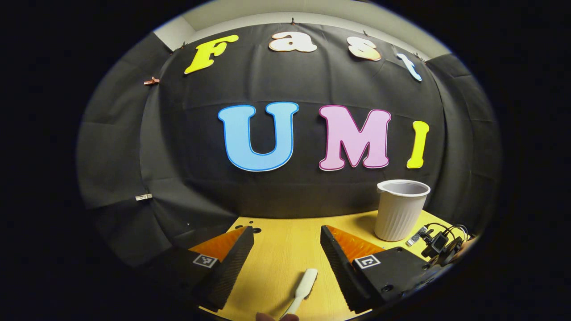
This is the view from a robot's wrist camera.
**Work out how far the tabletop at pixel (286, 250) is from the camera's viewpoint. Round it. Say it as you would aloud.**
forty-five centimetres

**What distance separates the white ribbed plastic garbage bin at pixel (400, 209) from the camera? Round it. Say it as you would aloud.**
thirty-five centimetres

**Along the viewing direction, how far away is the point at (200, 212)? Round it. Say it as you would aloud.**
sixty-one centimetres

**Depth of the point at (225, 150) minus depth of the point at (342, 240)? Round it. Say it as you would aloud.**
forty-seven centimetres

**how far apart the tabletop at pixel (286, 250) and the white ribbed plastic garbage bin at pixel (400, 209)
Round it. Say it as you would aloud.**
forty-six centimetres

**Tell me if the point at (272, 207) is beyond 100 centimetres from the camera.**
no

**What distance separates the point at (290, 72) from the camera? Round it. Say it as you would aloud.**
fifty centimetres

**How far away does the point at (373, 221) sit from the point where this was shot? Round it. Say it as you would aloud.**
fifty-seven centimetres

